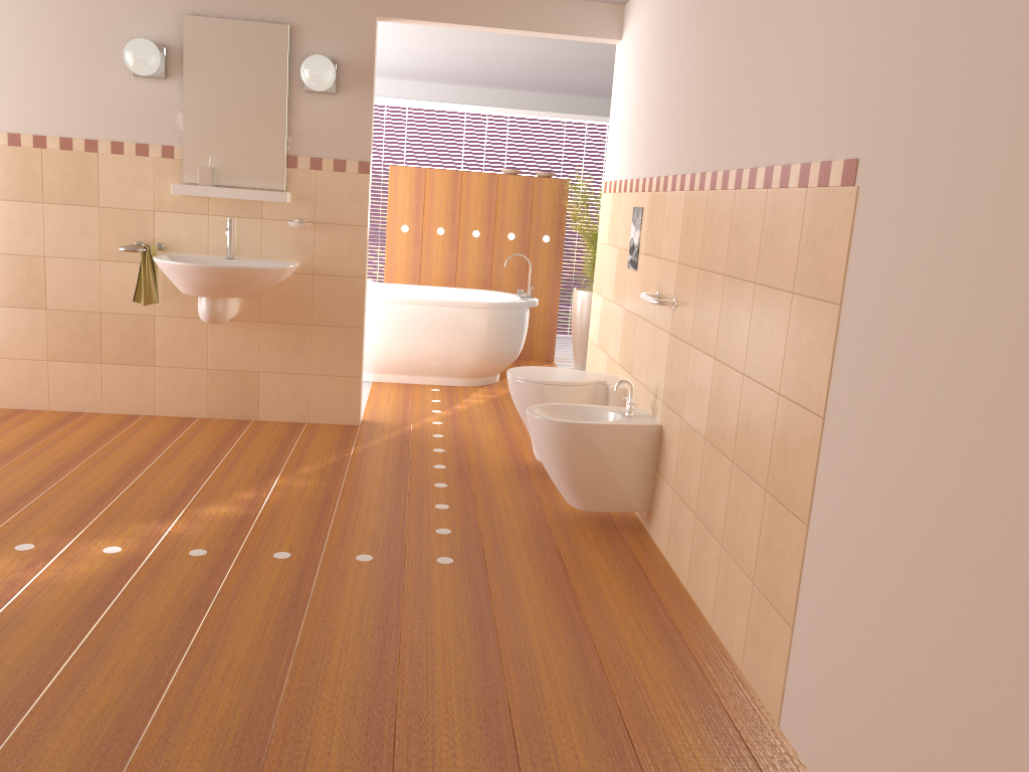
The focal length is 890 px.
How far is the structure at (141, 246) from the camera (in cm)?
438.4
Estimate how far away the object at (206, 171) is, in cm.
442.8
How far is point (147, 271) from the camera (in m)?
4.368
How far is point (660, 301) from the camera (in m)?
3.442
